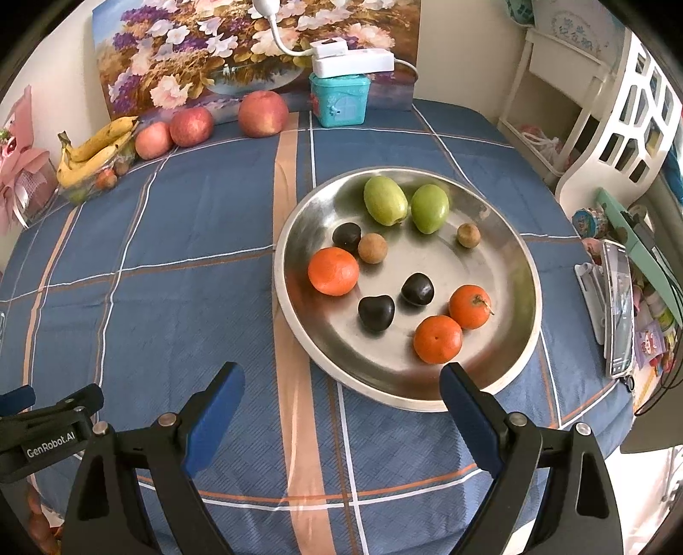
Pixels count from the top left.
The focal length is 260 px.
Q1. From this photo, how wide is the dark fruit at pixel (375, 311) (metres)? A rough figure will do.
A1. 0.03 m.

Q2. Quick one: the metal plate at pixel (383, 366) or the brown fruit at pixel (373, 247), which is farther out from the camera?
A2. The brown fruit.

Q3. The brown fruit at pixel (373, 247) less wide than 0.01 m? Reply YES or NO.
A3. NO.

